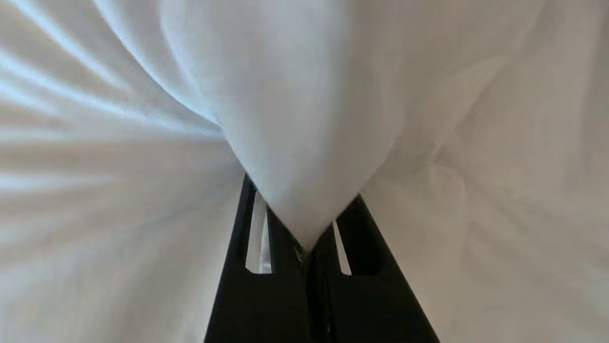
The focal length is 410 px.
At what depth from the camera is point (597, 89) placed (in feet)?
0.59

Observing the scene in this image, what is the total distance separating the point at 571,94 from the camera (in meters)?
0.18

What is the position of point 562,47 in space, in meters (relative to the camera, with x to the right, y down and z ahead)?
(0.105, -0.051, 0.178)

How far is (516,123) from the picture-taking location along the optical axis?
0.631 feet

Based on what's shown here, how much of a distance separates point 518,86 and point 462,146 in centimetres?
3.4

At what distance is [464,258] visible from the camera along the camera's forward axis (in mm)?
217

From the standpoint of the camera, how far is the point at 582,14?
0.17 metres

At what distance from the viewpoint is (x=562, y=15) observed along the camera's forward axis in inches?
6.87

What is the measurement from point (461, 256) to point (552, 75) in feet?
0.31

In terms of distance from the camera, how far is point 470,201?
8.03 inches

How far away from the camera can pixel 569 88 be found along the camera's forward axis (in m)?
0.18

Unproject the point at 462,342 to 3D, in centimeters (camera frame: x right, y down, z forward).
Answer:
(8.4, 9.2, 23.0)

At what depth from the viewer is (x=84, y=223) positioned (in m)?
0.17

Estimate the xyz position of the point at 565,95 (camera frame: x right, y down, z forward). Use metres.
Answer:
(0.110, -0.032, 0.184)
